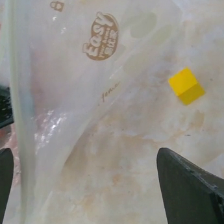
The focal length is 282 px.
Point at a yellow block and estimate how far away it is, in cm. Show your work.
Location: (185, 85)
Endpoints: (176, 73), (194, 100)
Apparent size = √((194 - 176)² + (100 - 73)²) = 32 px
Physical size ≈ 3.5 cm
Distance from the camera = focal length · physical size / apparent size = 282 · 3.5 / 32 = 30.8 cm
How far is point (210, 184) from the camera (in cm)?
9.7
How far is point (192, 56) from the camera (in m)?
0.325
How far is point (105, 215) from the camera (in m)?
0.316
